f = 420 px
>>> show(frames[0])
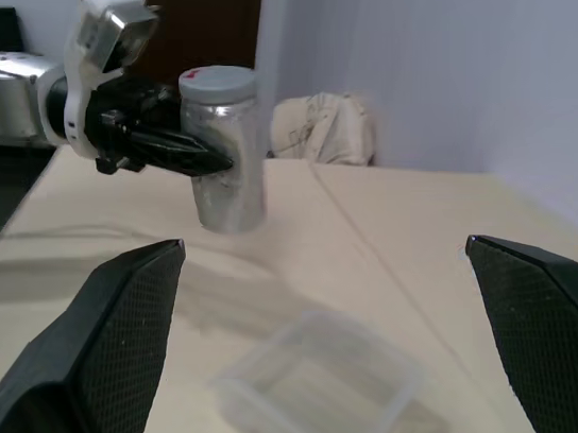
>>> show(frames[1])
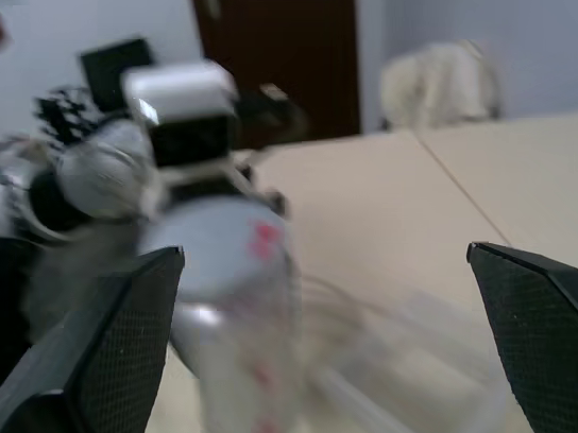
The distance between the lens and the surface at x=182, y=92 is 0.185 metres.
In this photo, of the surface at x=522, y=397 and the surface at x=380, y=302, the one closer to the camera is the surface at x=522, y=397.
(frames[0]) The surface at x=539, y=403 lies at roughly 0.072 metres from the camera.
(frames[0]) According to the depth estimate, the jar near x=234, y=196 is 0.342 metres from the camera.
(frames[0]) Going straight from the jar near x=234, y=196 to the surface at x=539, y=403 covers 0.288 metres.
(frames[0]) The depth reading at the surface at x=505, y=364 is 0.084 metres.
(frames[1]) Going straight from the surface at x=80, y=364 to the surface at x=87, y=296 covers 0.016 metres.
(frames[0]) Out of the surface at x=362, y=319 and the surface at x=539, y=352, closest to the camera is the surface at x=539, y=352.
